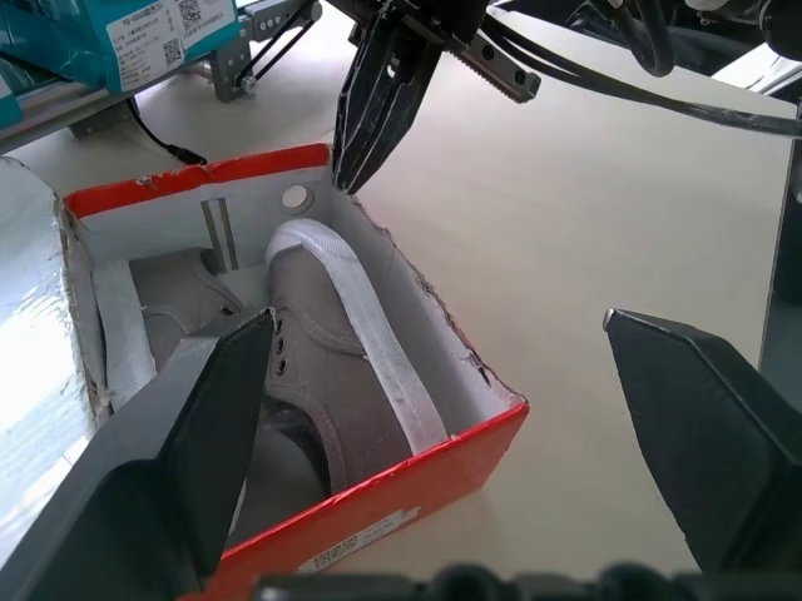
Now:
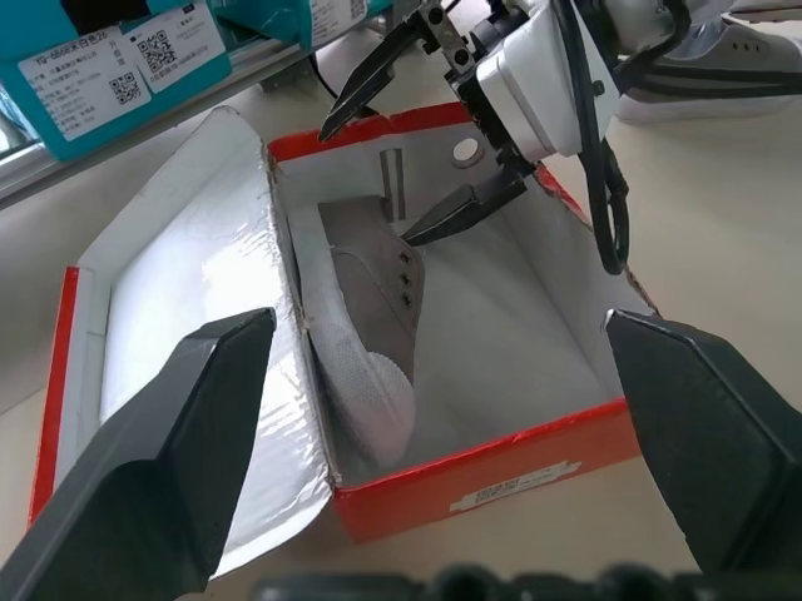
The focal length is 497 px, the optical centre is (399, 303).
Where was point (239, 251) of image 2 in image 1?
[25, 321]
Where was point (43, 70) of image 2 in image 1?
out of view
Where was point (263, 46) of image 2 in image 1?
[63, 90]
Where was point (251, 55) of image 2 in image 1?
[47, 99]
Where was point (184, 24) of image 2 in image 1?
out of view
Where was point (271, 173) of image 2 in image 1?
[67, 231]
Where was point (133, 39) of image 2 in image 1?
out of view
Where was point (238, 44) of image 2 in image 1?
[31, 86]
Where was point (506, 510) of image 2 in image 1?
[353, 565]
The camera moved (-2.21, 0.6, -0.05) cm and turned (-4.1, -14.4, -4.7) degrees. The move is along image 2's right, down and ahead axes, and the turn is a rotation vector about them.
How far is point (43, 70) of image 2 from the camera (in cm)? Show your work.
Same point in image 1: out of view, so can't triangulate
Depth ≈ 23.8 cm
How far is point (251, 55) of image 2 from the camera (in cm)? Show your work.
Same point in image 1: (47, 99)
Lens distortion: small
Corrected for the turn = (47, 99) rotated by (4.1, 14.4, 4.7) degrees = (218, 64)
Disparity in x = 218 − 251 = -33 px
Pixels from centre = 218 − 399 = -181 px
Depth = (focal length × move right − pixels from centre × move ahead) / disparity = (497 × (-2.21) − (-181) × (-0.05)) / (-33) = (-1098.37 − 9.05) / (-33) = -1107.42 / (-33) = 33.6 cm
